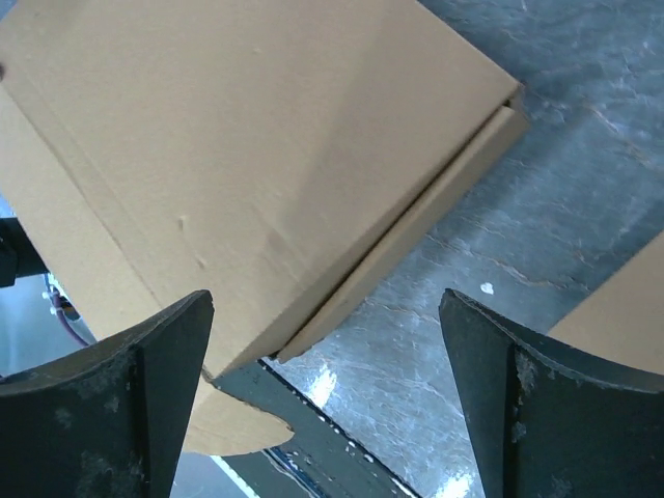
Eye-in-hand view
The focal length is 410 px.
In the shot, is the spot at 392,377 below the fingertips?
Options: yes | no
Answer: yes
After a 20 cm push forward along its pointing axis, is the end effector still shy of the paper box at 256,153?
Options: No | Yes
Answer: No
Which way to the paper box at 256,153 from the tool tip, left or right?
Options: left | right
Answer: left
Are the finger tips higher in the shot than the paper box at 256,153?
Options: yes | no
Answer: no
